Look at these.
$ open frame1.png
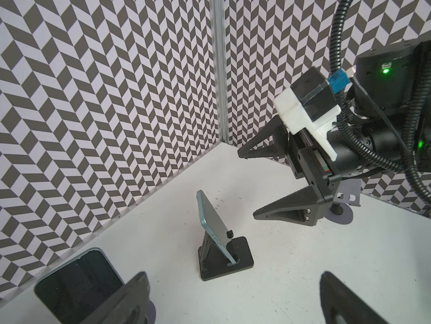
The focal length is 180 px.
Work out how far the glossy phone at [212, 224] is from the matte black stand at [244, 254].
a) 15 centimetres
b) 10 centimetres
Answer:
a)
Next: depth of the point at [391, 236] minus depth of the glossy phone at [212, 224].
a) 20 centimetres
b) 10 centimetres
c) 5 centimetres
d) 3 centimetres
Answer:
b)
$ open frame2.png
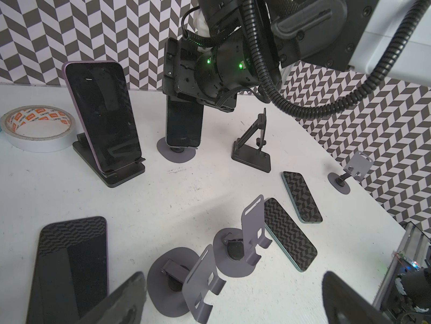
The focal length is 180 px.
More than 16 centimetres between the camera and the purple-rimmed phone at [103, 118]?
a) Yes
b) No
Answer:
a)
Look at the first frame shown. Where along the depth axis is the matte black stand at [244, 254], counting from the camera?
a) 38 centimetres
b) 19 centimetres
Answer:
a)
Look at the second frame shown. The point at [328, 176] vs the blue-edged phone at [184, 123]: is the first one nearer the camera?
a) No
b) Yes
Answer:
a)
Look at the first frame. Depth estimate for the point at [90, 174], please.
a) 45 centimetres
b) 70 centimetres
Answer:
a)
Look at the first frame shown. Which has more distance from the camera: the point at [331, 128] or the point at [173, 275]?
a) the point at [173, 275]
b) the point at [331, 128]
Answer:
a)
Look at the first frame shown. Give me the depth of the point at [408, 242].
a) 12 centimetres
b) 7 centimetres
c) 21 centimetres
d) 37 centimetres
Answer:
d)
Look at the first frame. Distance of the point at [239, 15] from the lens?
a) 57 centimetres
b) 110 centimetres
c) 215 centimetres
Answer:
a)
